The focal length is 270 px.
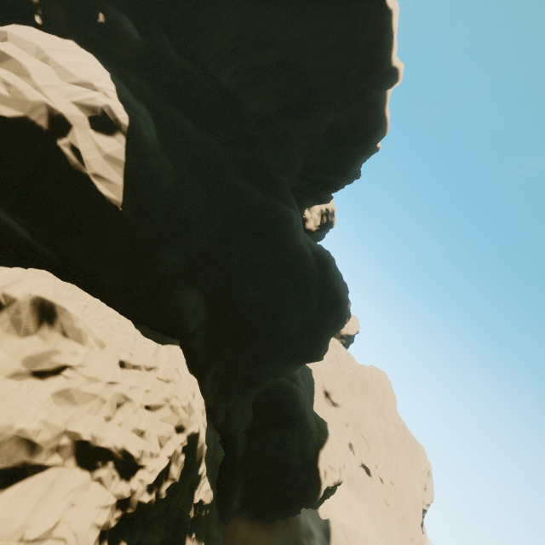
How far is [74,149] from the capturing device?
577 inches

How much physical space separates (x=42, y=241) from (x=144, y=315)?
7950mm

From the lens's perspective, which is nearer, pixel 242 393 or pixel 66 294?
pixel 66 294

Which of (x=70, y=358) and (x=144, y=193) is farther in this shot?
(x=144, y=193)

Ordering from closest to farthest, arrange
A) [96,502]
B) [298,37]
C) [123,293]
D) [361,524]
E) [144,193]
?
[96,502], [144,193], [123,293], [298,37], [361,524]

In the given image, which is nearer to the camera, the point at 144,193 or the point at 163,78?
the point at 144,193

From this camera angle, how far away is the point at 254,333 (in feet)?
83.7

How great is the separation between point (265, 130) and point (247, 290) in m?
16.5

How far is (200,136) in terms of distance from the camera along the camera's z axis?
2406cm

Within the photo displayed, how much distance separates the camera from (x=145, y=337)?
16766mm

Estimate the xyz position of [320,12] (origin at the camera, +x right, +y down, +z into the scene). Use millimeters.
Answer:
(3785, -20466, 21438)

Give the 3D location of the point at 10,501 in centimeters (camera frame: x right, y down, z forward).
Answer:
(-816, 713, 849)

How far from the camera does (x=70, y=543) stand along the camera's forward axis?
9.27m

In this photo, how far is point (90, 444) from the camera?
34.2 ft

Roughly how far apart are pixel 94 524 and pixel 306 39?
1304 inches

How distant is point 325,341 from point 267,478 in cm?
1615

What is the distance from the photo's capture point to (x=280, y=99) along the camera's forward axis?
25812mm

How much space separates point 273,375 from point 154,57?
31.6 meters

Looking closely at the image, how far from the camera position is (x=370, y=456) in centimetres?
6256

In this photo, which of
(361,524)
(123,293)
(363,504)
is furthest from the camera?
(363,504)

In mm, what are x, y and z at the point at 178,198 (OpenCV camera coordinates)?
(-7419, -5807, 21484)

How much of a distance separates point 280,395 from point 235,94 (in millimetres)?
35312

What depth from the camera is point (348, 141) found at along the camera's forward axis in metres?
35.2
